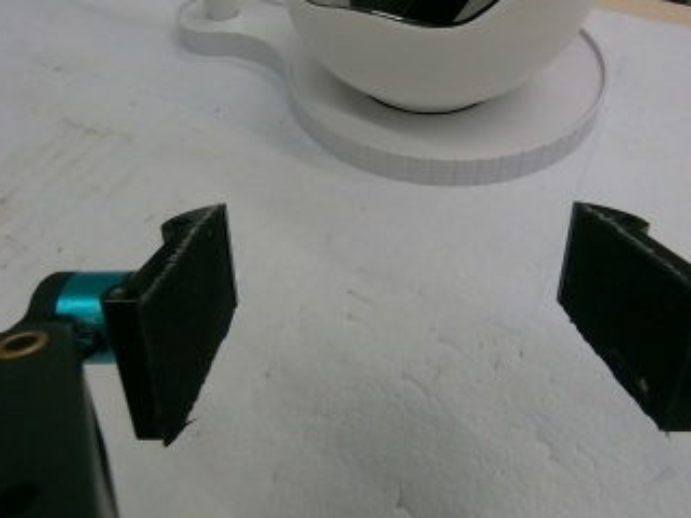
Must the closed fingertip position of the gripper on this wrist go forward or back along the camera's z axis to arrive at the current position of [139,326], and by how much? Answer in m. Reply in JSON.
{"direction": "back", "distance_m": 0.040}

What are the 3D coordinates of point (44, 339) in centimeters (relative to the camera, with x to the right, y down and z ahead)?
(-4.4, 1.2, 7.0)

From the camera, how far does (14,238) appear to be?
0.20 metres

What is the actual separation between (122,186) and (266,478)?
150 mm

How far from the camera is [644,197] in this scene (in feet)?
0.65

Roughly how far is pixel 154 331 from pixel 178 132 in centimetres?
19.0

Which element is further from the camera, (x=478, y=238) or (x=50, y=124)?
(x=50, y=124)

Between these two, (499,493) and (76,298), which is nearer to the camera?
(76,298)

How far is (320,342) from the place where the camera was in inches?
6.51

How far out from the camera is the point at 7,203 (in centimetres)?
21.8

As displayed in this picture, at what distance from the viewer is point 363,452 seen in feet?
0.47

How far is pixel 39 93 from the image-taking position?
27.1 cm

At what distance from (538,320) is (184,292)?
0.415 feet

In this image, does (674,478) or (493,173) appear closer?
(674,478)

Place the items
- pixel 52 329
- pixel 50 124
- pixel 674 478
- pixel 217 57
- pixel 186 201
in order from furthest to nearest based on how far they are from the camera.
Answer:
pixel 217 57 > pixel 50 124 > pixel 186 201 > pixel 674 478 > pixel 52 329

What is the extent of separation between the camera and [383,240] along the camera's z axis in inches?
7.50

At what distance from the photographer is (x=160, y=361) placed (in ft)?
0.25

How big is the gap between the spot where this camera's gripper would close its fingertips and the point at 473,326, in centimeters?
6.4

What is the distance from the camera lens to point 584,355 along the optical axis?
0.511ft

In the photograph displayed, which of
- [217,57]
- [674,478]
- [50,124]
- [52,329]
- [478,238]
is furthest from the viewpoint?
[217,57]

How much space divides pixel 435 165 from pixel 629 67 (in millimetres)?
145

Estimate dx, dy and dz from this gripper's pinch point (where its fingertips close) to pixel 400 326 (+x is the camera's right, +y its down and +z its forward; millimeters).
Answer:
(7, 16, 55)

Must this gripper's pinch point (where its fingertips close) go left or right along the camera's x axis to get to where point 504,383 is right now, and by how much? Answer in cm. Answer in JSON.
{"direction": "right", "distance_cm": 4.0}

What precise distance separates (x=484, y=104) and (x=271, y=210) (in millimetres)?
112

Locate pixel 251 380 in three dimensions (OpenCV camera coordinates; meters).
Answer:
(-0.031, 0.041, 0.158)

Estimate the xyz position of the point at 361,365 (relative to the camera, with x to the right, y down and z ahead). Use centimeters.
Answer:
(0.6, 3.6, 15.9)

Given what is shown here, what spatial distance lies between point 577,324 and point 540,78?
0.559 feet
